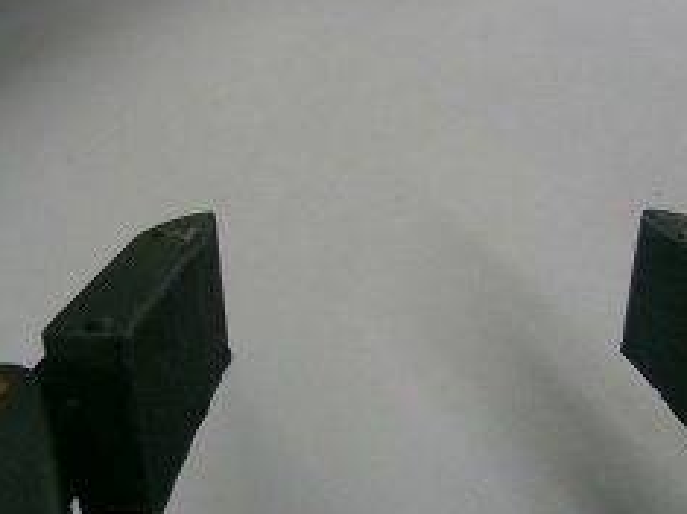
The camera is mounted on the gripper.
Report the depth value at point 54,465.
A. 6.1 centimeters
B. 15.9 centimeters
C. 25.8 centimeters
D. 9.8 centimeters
A

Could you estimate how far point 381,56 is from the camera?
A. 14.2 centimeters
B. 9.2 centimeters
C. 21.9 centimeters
C

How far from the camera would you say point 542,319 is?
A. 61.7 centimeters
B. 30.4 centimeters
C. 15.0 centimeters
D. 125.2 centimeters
C

